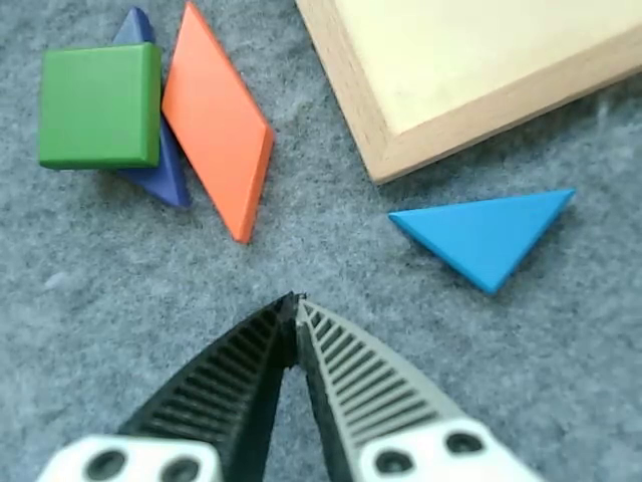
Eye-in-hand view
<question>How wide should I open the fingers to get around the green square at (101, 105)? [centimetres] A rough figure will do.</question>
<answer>4 cm.</answer>
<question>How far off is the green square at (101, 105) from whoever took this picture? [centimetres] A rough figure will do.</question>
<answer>13 cm.</answer>
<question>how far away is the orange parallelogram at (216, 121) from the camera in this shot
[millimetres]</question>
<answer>129 mm.</answer>
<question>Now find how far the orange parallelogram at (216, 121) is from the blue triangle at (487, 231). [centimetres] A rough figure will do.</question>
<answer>8 cm.</answer>
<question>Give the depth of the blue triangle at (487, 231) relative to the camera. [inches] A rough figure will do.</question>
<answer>4 in.</answer>
